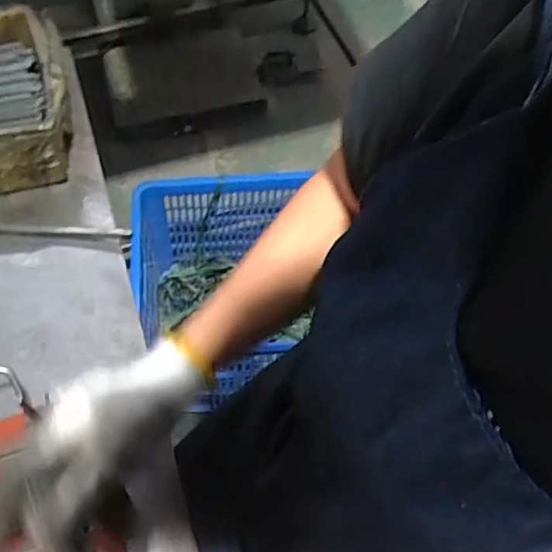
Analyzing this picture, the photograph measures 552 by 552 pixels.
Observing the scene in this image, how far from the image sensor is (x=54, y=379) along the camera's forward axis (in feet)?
1.454

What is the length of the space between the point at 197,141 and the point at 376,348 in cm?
144.8

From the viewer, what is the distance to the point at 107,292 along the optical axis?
0.499 m

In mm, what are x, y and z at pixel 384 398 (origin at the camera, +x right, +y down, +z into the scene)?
(52, 61, 259)

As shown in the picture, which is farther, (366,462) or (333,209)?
(333,209)

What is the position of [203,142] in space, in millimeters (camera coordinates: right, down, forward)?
(-219, -370, 1635)

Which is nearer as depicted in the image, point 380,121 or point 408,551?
point 408,551

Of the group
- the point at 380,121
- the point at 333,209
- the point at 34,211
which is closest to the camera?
the point at 380,121

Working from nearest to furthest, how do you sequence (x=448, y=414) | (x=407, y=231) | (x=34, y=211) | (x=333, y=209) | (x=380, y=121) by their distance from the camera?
(x=448, y=414) → (x=407, y=231) → (x=380, y=121) → (x=333, y=209) → (x=34, y=211)

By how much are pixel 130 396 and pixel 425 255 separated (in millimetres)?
184

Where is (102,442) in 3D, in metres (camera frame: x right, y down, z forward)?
(-0.100, 0.096, 0.286)

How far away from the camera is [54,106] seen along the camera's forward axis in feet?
1.701

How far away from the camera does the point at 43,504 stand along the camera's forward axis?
0.269 m

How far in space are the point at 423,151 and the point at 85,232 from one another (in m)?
0.384

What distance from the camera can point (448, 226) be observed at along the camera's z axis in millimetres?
234

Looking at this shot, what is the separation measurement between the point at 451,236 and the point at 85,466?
221 millimetres

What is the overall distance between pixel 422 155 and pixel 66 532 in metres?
0.259

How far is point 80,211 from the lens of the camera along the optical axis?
54.9cm

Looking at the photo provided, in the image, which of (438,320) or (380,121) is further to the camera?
(380,121)

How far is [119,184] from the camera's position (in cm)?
151.2

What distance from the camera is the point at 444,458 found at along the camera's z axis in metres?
0.227

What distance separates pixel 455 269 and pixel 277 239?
17.9 cm

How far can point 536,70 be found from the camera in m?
0.228
